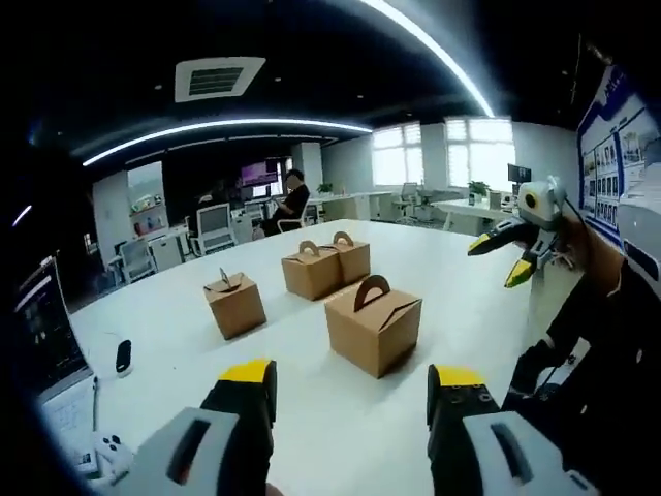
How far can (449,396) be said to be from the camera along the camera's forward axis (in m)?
0.071

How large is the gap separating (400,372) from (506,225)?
294mm

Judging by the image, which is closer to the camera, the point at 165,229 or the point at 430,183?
the point at 165,229

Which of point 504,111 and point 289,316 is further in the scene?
point 504,111

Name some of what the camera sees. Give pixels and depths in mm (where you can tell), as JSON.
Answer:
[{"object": "white controller", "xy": [102, 452]}, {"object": "single box", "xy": [235, 304], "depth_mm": 347}, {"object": "seated person", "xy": [289, 202], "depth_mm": 2523}, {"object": "white table", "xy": [310, 413], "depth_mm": 211}]

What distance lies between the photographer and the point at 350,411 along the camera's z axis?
0.212m

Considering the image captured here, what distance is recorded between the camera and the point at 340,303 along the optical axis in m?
0.290

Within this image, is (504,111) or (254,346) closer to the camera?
(254,346)

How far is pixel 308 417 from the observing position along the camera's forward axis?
20.6cm

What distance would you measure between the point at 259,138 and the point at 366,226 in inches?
204.02

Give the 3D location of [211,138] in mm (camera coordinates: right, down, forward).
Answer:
(-2992, -2773, 3545)

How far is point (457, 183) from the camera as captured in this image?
13.262ft

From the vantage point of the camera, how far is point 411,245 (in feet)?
2.596

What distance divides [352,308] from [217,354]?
25.3cm

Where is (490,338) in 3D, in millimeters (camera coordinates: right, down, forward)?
(236, 122, 288)

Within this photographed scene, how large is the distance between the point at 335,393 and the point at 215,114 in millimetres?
4060

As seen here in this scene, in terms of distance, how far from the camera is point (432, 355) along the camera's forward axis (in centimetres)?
28.2

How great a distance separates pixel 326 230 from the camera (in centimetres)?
114.2
